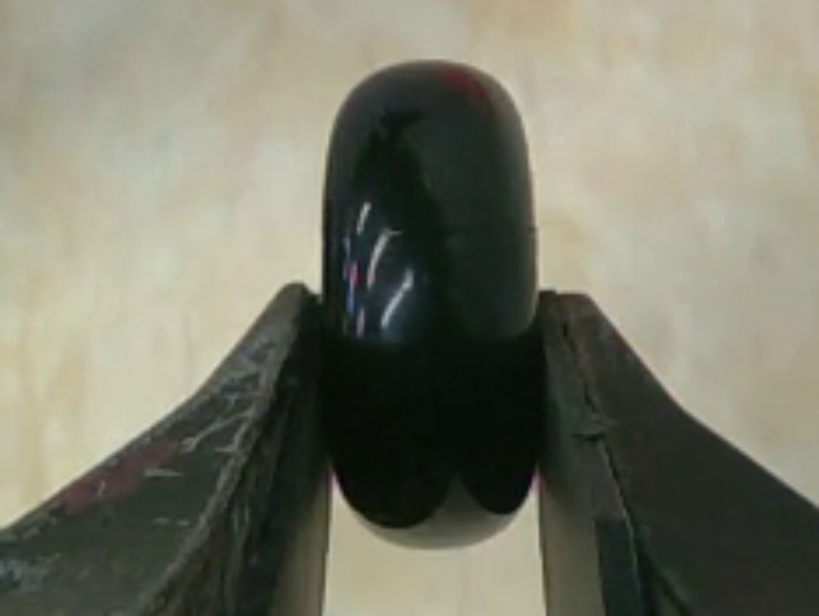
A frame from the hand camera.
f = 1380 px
Q: Determine whether the black earbud seen at (428, 176) is narrower than 0.039m. Answer yes or no.
A: yes
Q: Need the black earbud seen at (428, 176)'s length. [m]
A: 0.046
